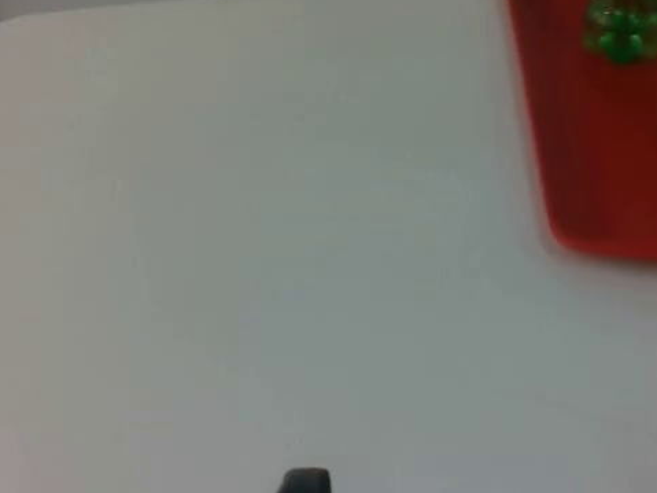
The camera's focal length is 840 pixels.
Which has the lower depth value, the point at (648, 378) or the point at (196, 289)?
Between the point at (648, 378) and the point at (196, 289), the lens is nearest to the point at (648, 378).

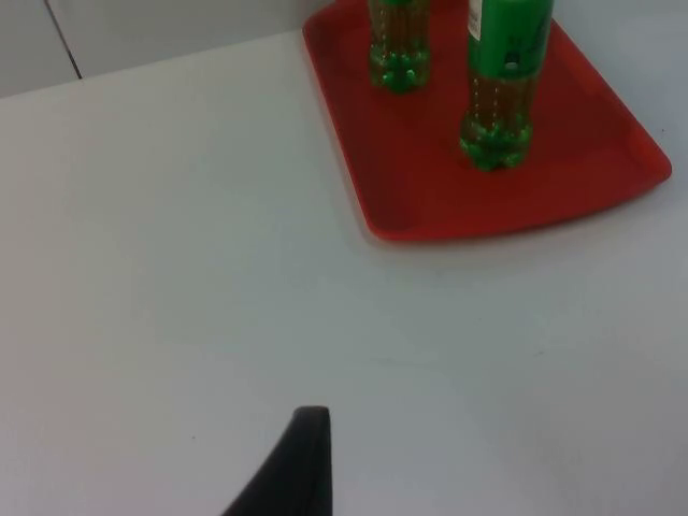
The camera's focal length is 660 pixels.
Which has the lower depth value, the point at (665, 33) or the point at (270, 226)?
Between the point at (665, 33) and the point at (270, 226), the lens is nearest to the point at (270, 226).

